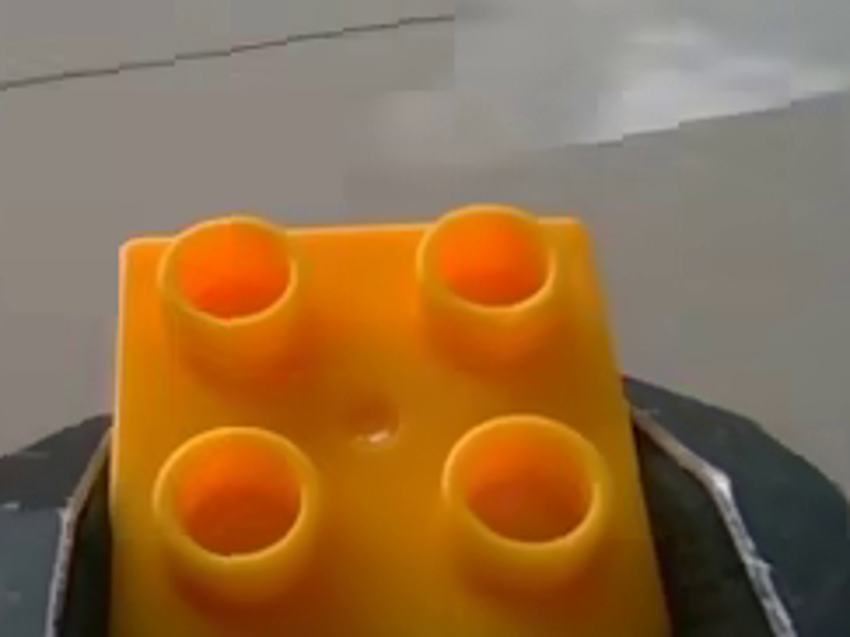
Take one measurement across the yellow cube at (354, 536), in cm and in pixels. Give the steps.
Physical size ≈ 3.1 cm
Edges: (117, 546), (648, 524)
Size in the image = sqrt((648 - 117)^2 + (546 - 524)^2) = 531 px
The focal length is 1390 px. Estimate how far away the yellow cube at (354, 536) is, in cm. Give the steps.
Distance = focal length * physical size / size in the image = 1390 * 3.1 / 531 = 8.1 cm
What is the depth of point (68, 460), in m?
0.087
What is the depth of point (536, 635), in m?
0.076
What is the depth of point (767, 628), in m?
0.066
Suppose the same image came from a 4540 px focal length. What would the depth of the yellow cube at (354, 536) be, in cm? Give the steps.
Distance = focal length * physical size / size in the image = 4540 * 3.1 / 531 = 26.5 cm
